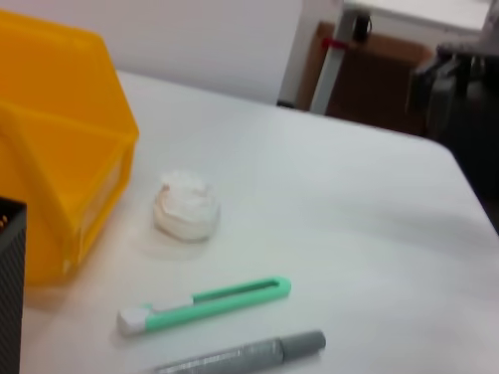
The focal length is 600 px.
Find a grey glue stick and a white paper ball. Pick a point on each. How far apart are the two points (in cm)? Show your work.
Grey glue stick: at (221, 366), depth ≈ 32.9 cm
White paper ball: at (186, 207), depth ≈ 44.2 cm
Offset across the image ≈ 9.5 cm
Depth offset = 44.2 - 32.9 = 11.3 cm
Straight-line distance = √(offset across the image² + depth offset²) = √(9.5² + 11.3²) = 14.8 cm
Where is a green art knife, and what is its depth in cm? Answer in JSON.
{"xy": [205, 305], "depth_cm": 37.6}
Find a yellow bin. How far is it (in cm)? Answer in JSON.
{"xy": [2, 129], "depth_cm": 29.6}
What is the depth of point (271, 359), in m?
0.34
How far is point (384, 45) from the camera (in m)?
2.39
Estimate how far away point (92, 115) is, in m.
0.42
